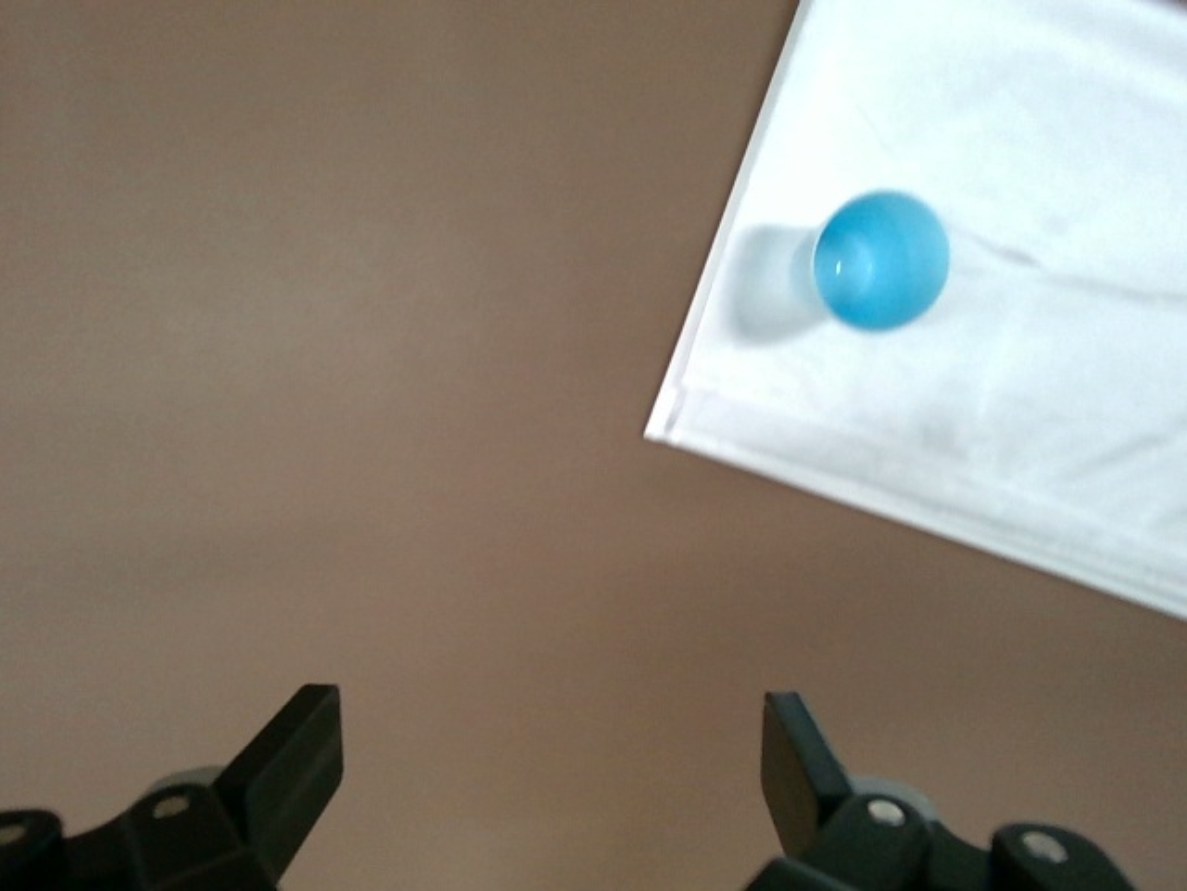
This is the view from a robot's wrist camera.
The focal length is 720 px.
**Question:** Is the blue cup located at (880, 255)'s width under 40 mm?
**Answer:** No

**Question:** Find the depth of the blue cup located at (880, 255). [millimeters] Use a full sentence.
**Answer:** The distance from the camera to the blue cup located at (880, 255) is 433 mm.

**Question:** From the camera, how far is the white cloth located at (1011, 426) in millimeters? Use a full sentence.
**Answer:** The z-distance from the camera to the white cloth located at (1011, 426) is 488 mm.

